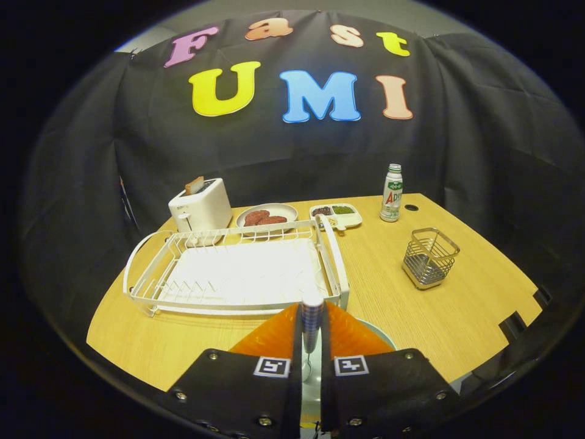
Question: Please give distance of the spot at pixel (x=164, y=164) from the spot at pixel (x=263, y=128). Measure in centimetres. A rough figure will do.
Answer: 48

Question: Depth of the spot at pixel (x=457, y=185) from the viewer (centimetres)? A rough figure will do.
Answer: 76

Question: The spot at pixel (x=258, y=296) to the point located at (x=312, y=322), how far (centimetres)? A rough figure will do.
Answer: 27

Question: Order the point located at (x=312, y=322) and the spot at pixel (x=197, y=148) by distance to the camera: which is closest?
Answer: point located at (x=312, y=322)

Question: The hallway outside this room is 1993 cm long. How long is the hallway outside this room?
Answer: The hallway is 1993 cm long.

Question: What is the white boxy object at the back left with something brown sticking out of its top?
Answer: It is a toaster.

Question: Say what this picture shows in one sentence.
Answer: It shows a robot-style gripper reaching over a wooden table set with kitchen items, with a black curtain behind it.

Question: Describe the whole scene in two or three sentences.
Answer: A light wooden table stands in front of a black cloth with colourful letters reading "Fast UMI". On the table are a white dish rack, a toaster, a plate of reddish-brown food, a divided container, a bottle and a wire basket. A black and orange gripper at the bottom is holding something with a silvery, ribbed end.

